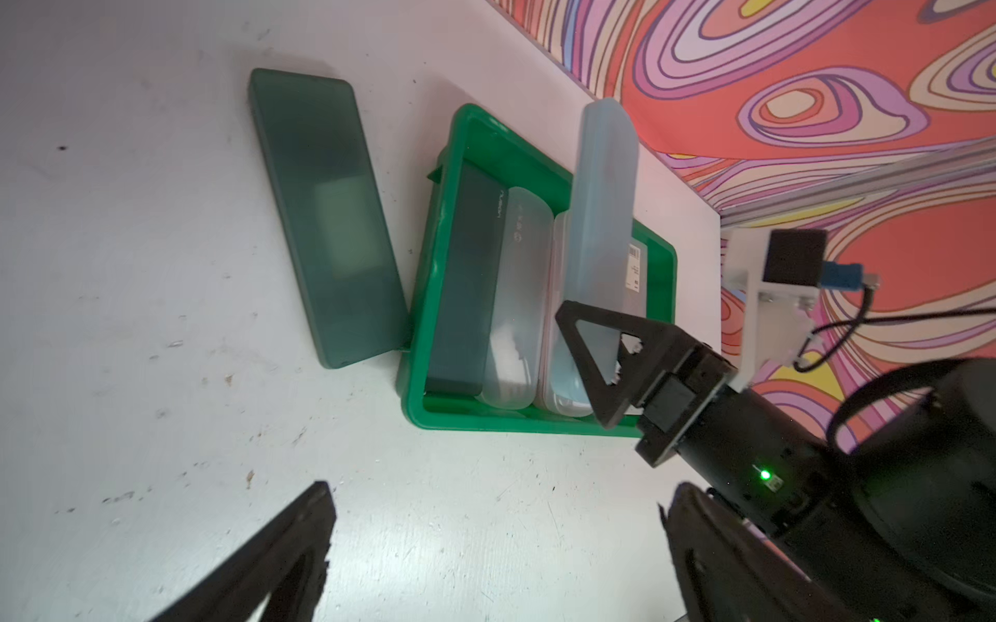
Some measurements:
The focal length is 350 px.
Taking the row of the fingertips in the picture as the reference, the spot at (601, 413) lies above it.
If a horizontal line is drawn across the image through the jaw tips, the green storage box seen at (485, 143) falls above it.
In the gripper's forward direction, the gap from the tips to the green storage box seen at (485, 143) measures 28 cm.
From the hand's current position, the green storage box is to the left.
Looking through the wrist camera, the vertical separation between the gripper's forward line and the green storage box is 7 cm up.
